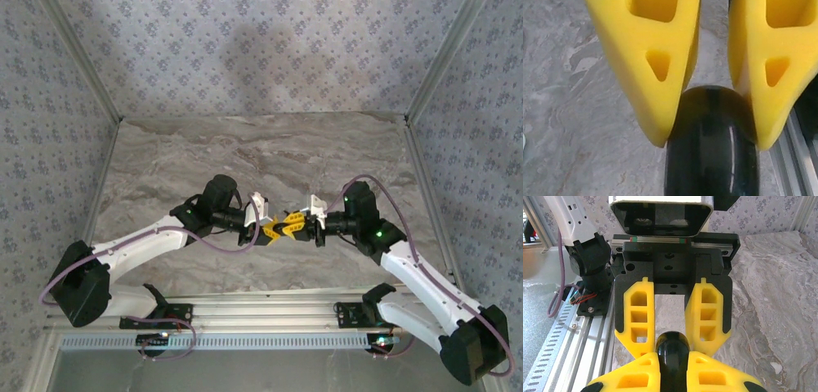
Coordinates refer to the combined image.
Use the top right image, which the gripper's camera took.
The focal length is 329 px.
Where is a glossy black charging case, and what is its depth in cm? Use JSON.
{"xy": [710, 189], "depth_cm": 6.2}
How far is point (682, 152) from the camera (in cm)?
6.7
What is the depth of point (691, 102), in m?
0.072
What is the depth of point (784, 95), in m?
0.069
